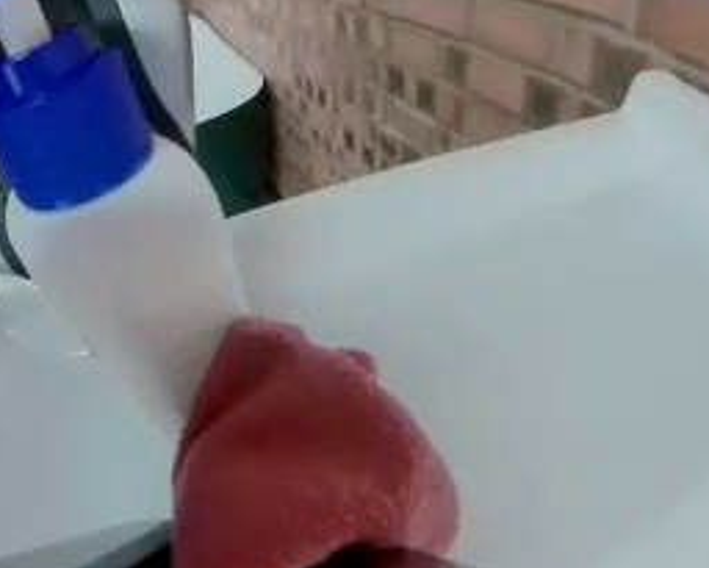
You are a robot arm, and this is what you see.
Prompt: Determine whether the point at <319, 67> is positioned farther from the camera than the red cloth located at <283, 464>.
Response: yes

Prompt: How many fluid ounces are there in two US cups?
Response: 16 fluid ounces

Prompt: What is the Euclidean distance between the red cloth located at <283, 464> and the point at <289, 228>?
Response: The distance is about 15.0 cm.

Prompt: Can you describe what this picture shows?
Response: A reddish cloth is held near a white bottle with a blue top, in front of a smooth white surface and a brick wall.

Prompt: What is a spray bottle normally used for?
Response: Spraying liquids such as cleaner

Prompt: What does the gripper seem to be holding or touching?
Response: It seems to be holding a soft, reddish cloth at the bottom of the picture.

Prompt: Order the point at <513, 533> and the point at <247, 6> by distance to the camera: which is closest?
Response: That's the point at <513, 533>.

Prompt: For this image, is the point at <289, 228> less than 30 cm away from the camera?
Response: yes

